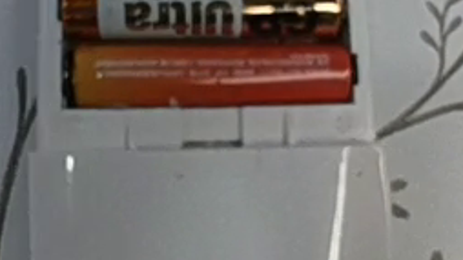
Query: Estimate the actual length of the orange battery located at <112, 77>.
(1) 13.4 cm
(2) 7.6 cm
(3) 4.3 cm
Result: (3) 4.3 cm
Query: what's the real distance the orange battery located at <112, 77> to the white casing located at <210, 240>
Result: 2.8 cm
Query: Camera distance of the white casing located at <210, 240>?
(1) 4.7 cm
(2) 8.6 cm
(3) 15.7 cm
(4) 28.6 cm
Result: (2) 8.6 cm
